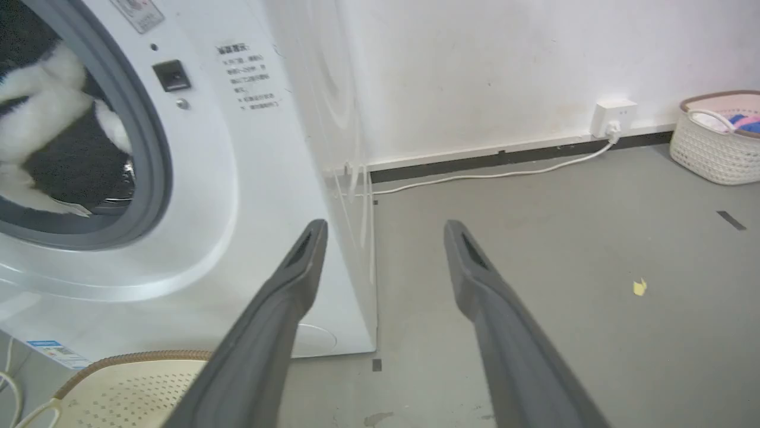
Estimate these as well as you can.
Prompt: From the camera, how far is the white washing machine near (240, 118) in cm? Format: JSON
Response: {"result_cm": 22.7}

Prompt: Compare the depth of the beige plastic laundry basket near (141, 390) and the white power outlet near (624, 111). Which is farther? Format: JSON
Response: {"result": "white power outlet"}

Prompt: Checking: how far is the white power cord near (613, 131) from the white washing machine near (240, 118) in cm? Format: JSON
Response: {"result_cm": 93.5}

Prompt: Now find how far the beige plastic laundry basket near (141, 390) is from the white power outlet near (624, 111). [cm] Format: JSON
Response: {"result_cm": 121.0}

